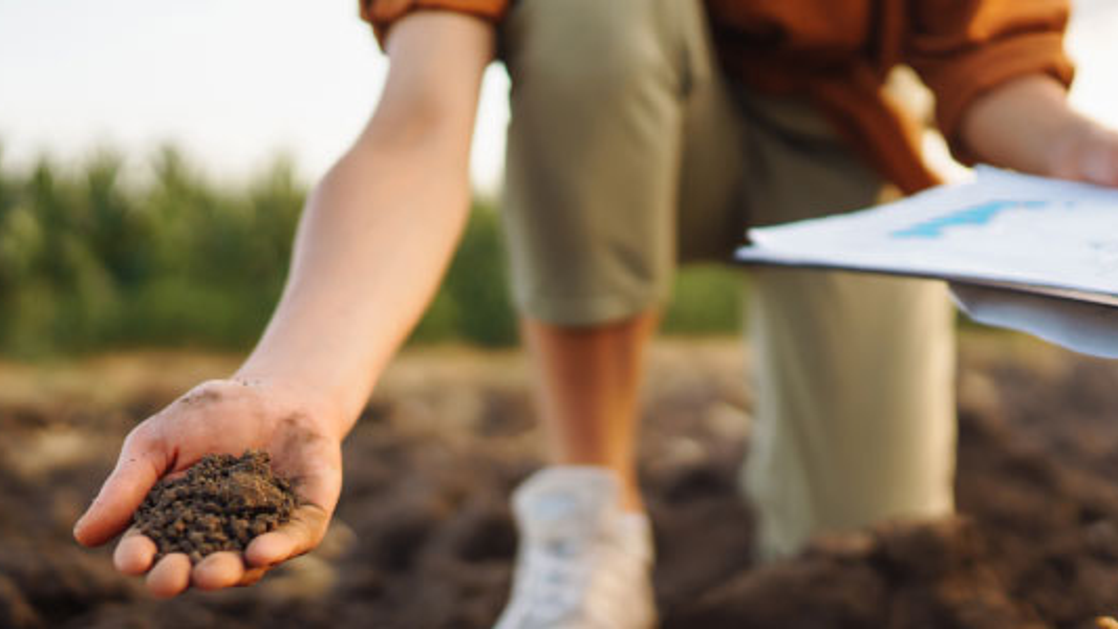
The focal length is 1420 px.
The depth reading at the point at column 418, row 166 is 32.2 in.
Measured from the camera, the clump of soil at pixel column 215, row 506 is 25.0 in away.
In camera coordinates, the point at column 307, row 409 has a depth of 27.4 in.
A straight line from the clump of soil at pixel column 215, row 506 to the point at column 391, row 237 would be 8.1 in long.
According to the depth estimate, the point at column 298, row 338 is 28.7 in from the camera.
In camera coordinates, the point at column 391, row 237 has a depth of 31.0 in.
